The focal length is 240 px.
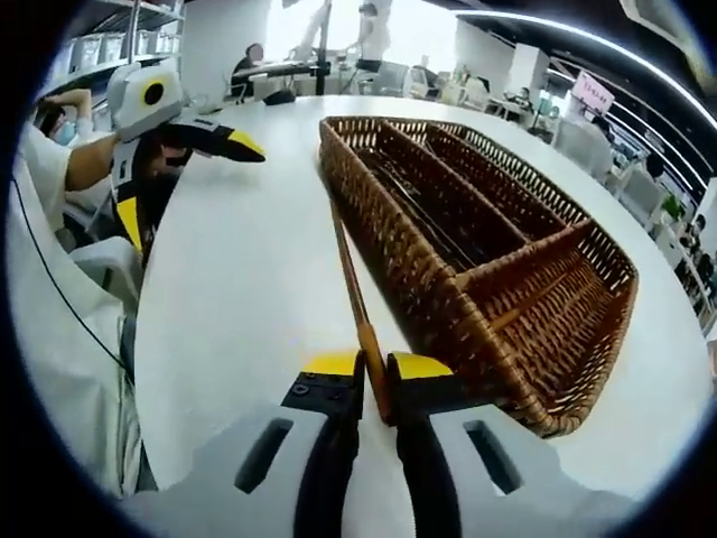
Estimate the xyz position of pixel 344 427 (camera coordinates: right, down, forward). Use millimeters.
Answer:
(-9, 58, 61)

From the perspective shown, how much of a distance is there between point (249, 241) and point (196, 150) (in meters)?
0.142

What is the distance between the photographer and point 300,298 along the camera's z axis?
0.147 meters

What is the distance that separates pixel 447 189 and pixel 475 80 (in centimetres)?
382.1

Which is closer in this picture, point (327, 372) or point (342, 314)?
point (327, 372)

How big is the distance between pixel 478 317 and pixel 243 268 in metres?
0.155

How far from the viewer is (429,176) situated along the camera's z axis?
0.221 meters

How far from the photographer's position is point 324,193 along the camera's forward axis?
233 millimetres

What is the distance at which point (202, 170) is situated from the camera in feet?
0.816

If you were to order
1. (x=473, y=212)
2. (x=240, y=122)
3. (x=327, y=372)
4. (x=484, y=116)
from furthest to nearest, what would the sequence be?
(x=484, y=116)
(x=240, y=122)
(x=473, y=212)
(x=327, y=372)

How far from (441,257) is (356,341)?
9.2 centimetres

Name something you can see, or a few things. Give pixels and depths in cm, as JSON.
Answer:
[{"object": "thin brown utensil handle", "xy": [354, 299], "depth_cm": 15.2}]

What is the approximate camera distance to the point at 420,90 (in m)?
3.329

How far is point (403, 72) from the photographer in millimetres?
2787

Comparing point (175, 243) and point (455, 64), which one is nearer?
point (175, 243)

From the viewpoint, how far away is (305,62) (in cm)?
57.0

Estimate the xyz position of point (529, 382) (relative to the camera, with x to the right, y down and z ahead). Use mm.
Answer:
(101, 85, 109)

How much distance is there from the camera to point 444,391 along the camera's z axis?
7.2 cm
